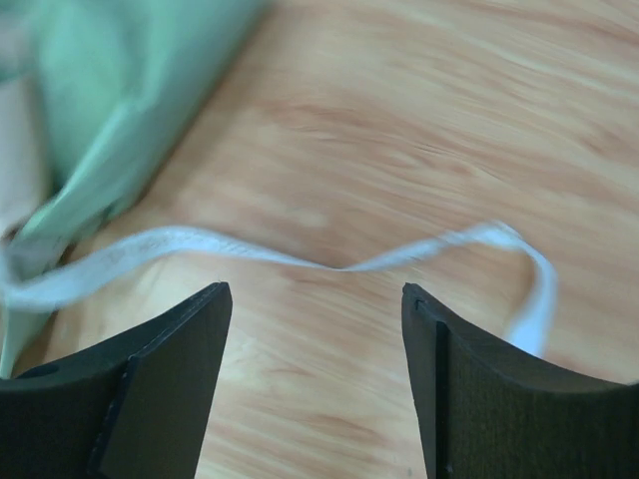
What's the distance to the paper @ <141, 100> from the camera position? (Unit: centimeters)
26.4 cm
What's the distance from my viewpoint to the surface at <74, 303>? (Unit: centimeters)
33.0 cm
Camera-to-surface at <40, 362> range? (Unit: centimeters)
32.8 cm
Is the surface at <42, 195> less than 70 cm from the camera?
Yep
